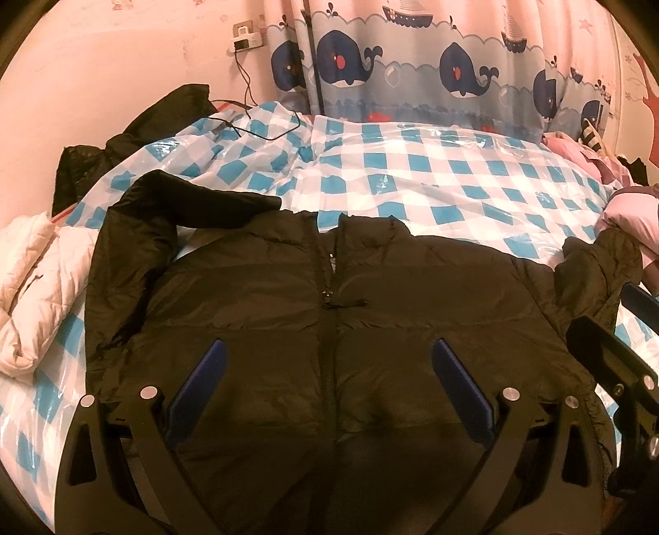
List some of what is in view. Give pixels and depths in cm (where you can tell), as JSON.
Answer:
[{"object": "whale curtain", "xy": [412, 70], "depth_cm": 67.3}, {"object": "large black puffer jacket", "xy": [330, 329], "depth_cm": 24.7}, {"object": "blue-and-white checked bed cover", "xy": [433, 173], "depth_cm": 55.2}, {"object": "black cable", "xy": [270, 139]}, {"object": "white quilted jacket", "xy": [33, 288]}]

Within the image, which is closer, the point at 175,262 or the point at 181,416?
the point at 181,416

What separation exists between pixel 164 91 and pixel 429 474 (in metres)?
1.220

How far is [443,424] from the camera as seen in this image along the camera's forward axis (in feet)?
0.492

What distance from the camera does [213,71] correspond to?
0.759m

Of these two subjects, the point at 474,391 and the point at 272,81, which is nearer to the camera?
the point at 474,391

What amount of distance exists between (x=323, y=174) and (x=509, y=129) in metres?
0.862

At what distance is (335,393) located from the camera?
7.42 inches

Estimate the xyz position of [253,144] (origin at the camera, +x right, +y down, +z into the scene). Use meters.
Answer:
(-0.177, -0.304, 0.554)

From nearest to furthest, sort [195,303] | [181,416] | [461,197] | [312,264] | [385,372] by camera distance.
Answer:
[181,416], [385,372], [195,303], [312,264], [461,197]

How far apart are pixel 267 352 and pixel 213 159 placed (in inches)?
18.29

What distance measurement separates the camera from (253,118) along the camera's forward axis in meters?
0.588

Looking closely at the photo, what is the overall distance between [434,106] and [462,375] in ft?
3.319

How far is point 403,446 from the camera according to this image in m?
0.141

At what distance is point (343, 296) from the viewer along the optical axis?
0.906ft

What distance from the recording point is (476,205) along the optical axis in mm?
427

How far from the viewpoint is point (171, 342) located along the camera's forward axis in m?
0.213

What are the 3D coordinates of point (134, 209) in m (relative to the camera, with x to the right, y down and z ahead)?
(-0.256, -0.079, 0.263)
